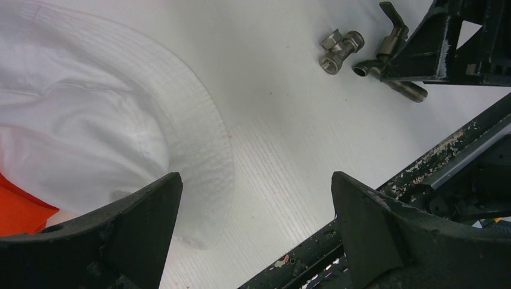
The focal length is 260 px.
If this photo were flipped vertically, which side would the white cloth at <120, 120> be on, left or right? left
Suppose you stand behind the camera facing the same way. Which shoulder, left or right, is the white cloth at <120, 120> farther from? right
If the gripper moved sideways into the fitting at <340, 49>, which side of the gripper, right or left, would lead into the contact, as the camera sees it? right
